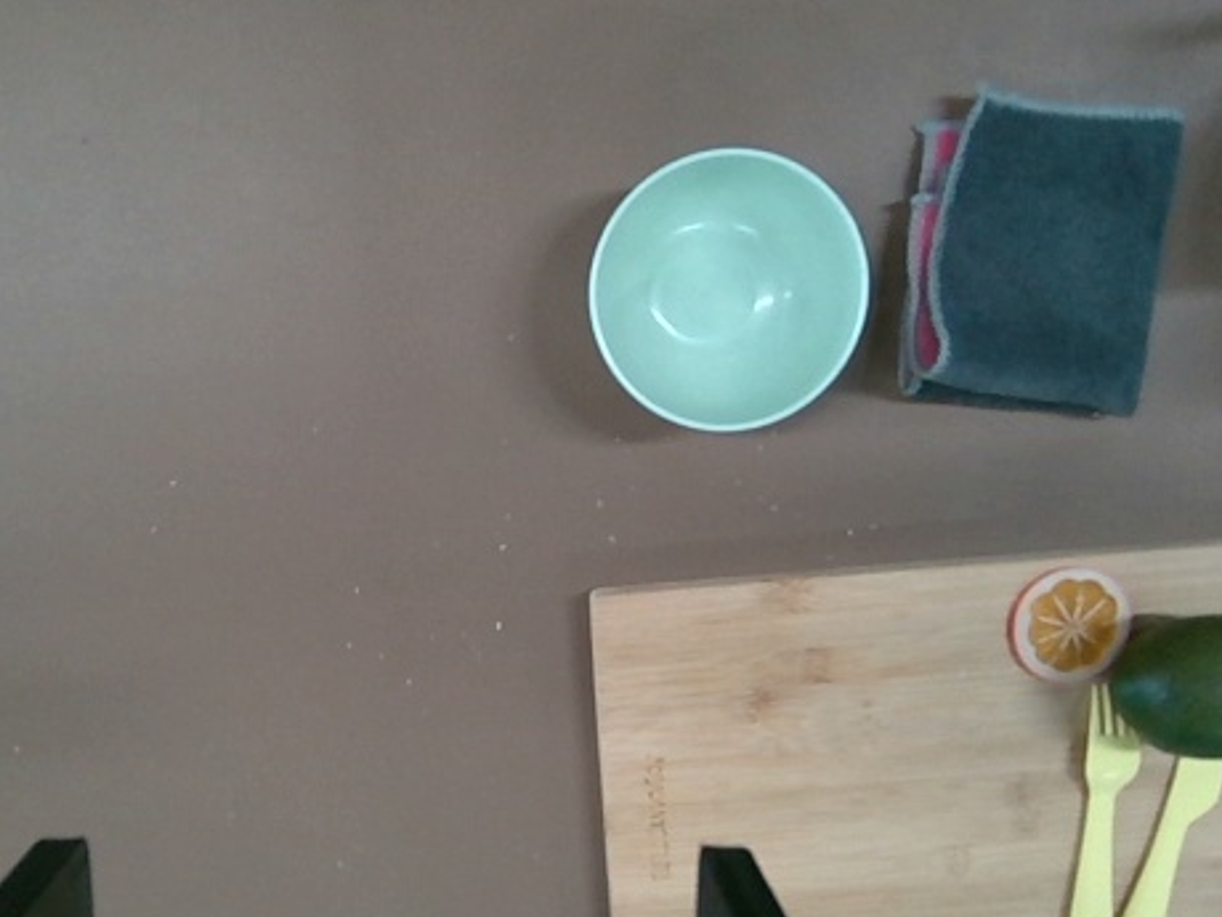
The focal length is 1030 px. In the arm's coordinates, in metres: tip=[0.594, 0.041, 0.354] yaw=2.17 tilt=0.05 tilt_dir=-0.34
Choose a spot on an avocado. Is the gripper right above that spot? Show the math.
Avocado: pixel (1215, 687)
Spot straight below the gripper: (471, 512)
Error right in the image ~ 0.328 m
Error up in the image ~ -0.068 m
Image right, in the arm's axes = (cos(yaw), sin(yaw)) = (cos(2.17), sin(2.17)) = (-0.564, 0.826)
Image up, in the arm's axes = (-sin(yaw), cos(yaw)) = (-0.826, -0.564)
Move = error right * image right + error up * image up = 0.328 * (-0.564, 0.826) + (-0.068) * (-0.826, -0.564) = (-0.129, 0.309) m
Target = tip + move = (0.594, 0.041) + (-0.129, 0.309) = (0.465, 0.350) m
Distance to move = sqrt((-0.129)**2 + 0.309**2) = 0.335 m
Lined up (within 0.02 m)? 0.335 >= 0.02, so no
